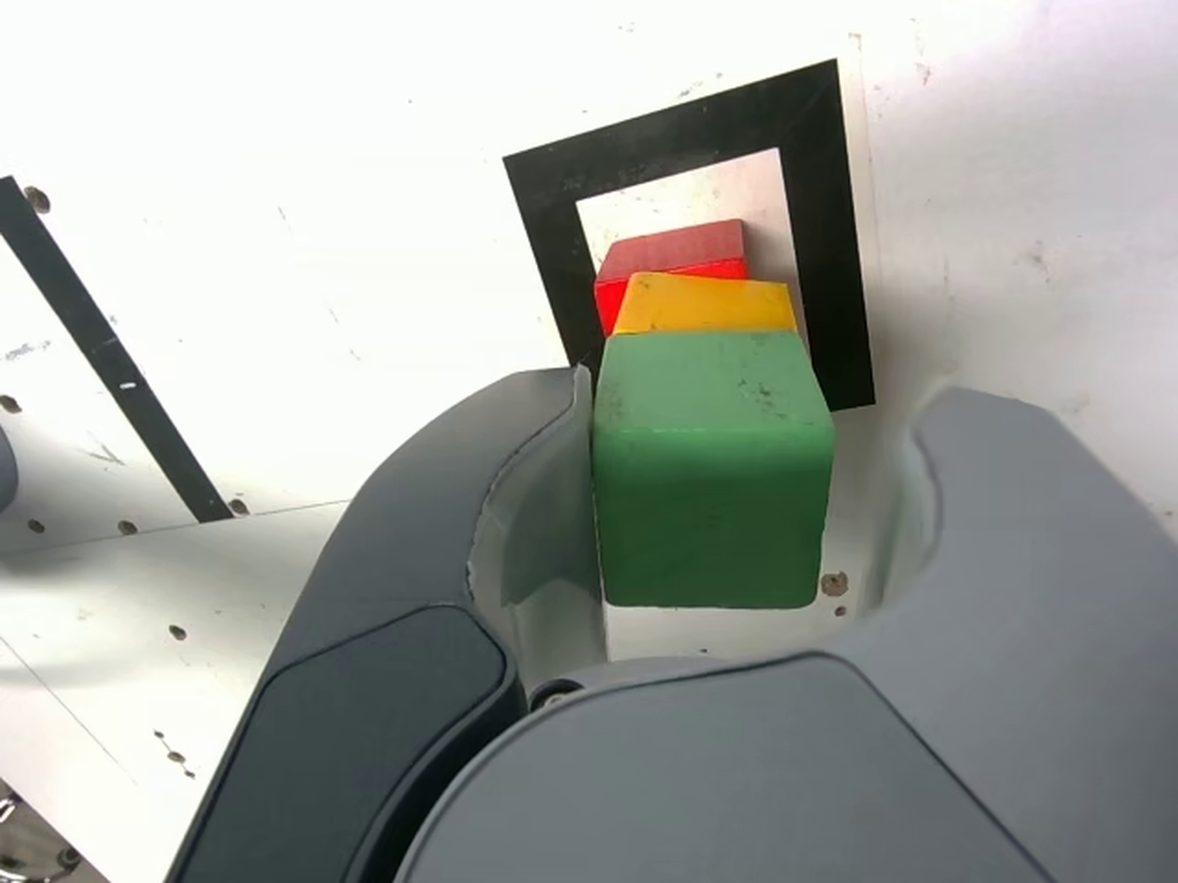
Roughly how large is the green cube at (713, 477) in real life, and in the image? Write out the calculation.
Actual span ~ 5.2 cm
Endpoints: (713, 333), (713, 606)
Apparent span = 606 - 333 = 273 px
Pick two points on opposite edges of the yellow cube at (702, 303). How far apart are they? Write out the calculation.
Actual span ~ 3.8 cm
Endpoints: (623, 303), (790, 303)
Apparent span = 790 - 623 = 167 px
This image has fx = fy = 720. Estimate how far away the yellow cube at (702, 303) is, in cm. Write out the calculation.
Distance = focal length * actual span / apparent span = 720 * 3.8 / 167 = 16.4 cm
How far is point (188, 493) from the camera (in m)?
0.31
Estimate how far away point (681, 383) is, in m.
0.13
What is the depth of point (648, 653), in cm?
31.6
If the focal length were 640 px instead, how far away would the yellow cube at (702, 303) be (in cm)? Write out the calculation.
Distance = focal length * actual span / apparent span = 640 * 3.8 / 167 = 14.6 cm
